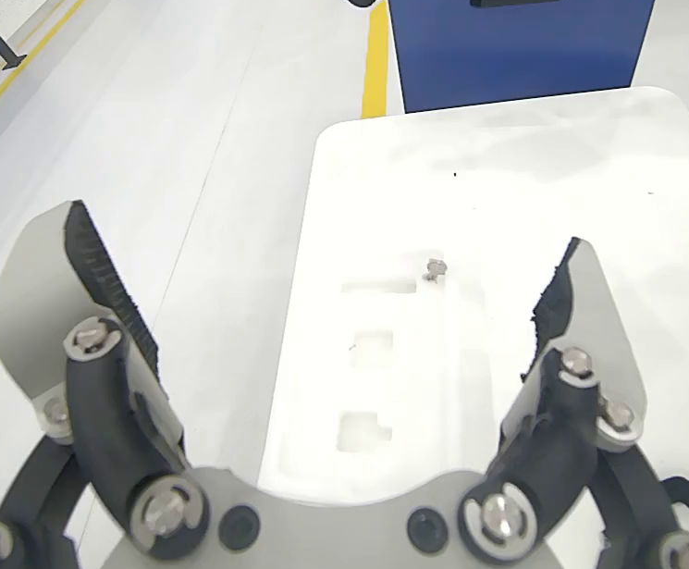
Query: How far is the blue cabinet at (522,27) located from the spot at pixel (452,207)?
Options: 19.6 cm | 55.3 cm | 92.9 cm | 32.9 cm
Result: 32.9 cm
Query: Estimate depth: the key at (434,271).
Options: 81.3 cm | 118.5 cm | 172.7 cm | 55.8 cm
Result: 55.8 cm
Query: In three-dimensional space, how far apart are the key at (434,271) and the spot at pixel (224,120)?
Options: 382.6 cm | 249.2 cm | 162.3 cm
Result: 162.3 cm
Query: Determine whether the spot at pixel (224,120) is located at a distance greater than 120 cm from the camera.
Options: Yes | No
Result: Yes
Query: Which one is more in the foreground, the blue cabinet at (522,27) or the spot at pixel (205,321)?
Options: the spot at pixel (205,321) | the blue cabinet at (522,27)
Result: the blue cabinet at (522,27)
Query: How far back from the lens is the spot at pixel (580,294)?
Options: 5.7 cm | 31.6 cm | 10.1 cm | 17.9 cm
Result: 10.1 cm
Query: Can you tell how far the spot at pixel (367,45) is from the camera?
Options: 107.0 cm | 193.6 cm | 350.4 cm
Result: 193.6 cm
